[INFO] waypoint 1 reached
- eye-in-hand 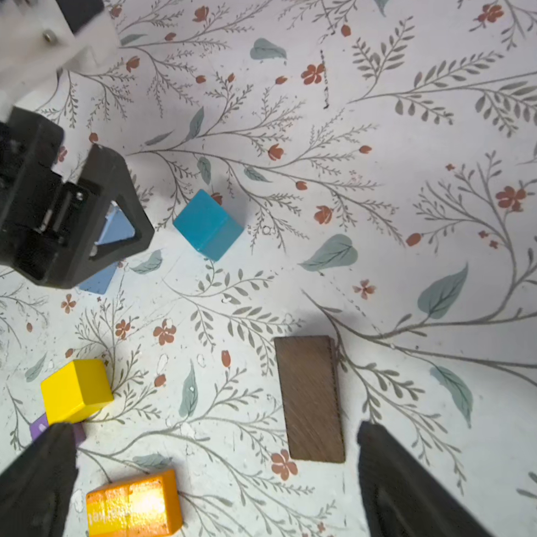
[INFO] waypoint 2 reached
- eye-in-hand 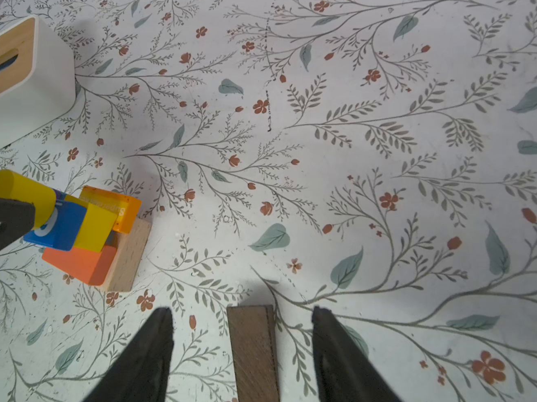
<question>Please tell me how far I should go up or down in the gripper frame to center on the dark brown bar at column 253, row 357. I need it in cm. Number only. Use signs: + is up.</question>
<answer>-10.7</answer>
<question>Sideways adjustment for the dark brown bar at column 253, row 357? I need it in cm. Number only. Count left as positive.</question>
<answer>-0.9</answer>
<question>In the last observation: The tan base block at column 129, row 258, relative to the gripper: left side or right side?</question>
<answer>left</answer>
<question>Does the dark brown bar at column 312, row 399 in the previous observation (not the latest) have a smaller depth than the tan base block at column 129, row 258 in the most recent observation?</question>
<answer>yes</answer>
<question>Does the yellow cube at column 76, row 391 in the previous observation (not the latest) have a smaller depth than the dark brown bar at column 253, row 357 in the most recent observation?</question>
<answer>no</answer>
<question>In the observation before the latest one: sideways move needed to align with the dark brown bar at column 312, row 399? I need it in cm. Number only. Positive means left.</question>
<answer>-5.2</answer>
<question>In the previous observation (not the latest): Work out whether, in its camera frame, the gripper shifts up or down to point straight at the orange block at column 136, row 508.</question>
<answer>down</answer>
